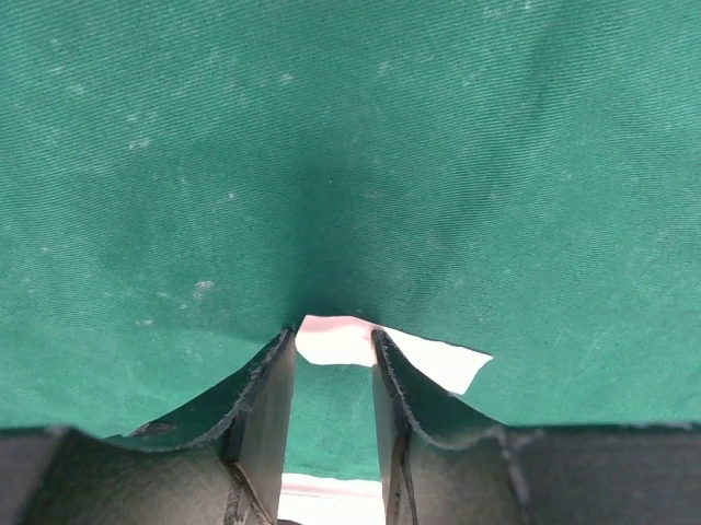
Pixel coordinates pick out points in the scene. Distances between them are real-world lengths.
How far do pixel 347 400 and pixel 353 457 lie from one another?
0.046 meters

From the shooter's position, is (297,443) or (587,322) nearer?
(587,322)

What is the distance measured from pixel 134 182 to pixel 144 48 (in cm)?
3.4

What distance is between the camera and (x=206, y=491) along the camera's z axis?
54mm

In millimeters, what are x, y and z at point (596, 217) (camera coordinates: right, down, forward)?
(65, -13, 115)

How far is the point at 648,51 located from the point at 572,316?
0.080m

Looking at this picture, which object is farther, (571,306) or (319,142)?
(571,306)

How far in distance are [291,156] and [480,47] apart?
0.160 ft

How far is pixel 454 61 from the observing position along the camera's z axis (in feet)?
0.297

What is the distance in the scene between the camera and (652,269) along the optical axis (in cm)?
12.6

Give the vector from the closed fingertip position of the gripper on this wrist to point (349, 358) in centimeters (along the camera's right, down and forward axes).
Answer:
(0.5, 0.9, 0.5)

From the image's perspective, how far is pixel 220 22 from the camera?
8.6cm

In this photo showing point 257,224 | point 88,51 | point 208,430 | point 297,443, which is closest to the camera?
point 208,430

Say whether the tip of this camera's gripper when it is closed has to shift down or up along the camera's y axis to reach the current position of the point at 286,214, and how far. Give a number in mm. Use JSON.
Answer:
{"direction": "up", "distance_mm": 38}

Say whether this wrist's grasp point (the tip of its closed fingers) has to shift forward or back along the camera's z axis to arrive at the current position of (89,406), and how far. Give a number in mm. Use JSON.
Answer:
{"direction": "forward", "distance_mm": 27}

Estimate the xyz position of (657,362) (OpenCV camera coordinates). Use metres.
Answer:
(0.109, 0.035, 0.154)

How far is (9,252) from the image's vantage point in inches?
4.89

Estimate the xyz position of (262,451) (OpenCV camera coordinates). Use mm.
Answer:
(-19, 37, 85)

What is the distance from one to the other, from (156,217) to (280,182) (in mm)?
37

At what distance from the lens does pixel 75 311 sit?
0.139 metres

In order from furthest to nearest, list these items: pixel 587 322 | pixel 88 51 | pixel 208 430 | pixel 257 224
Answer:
pixel 587 322 → pixel 257 224 → pixel 88 51 → pixel 208 430

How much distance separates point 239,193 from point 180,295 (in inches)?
1.77

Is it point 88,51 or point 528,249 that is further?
point 528,249

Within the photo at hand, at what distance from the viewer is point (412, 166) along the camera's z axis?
4.17 inches

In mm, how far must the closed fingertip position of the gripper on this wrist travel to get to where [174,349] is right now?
57

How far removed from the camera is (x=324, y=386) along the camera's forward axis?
16.5 centimetres

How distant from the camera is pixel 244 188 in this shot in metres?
0.110
